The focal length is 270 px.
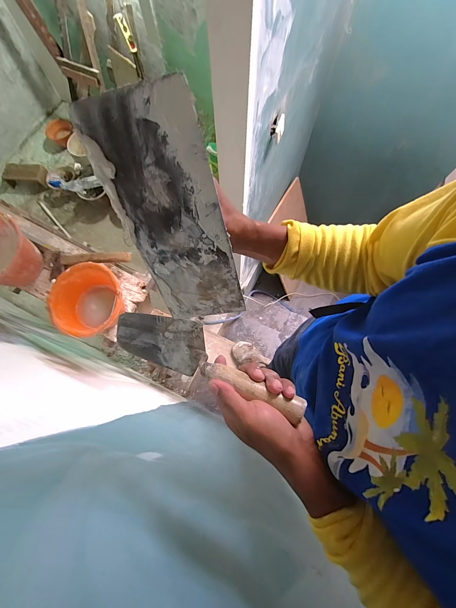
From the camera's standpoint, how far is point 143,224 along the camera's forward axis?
0.982ft

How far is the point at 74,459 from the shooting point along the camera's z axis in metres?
0.46

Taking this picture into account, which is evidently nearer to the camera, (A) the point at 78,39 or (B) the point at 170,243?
(B) the point at 170,243

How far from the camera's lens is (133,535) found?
0.34 metres

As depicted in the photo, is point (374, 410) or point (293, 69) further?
point (293, 69)

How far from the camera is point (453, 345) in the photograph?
0.614ft

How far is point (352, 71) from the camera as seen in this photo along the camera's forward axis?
1.51 meters

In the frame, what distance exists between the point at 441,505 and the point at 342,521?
0.14m

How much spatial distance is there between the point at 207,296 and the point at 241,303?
47 millimetres

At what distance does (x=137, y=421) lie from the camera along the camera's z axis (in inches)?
33.37

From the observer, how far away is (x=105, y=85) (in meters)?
2.13

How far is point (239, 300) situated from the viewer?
0.37 m

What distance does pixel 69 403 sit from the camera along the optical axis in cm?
74.4

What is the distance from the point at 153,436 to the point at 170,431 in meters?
0.16

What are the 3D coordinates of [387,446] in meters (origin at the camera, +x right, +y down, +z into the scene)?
(0.142, 0.127, 0.242)

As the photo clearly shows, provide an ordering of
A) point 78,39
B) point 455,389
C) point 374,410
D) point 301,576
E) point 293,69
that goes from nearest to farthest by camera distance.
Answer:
point 455,389
point 374,410
point 301,576
point 293,69
point 78,39

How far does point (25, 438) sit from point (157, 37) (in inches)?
97.29

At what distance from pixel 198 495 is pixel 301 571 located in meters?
0.23

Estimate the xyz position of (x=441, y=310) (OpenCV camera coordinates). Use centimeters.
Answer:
(16.2, 0.5, 20.6)

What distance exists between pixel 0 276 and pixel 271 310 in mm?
2085

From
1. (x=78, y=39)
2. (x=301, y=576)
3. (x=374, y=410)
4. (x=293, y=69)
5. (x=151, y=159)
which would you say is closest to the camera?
(x=151, y=159)

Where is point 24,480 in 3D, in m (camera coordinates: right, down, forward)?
(-0.257, 0.223, 0.343)

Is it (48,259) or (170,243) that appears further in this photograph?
(48,259)
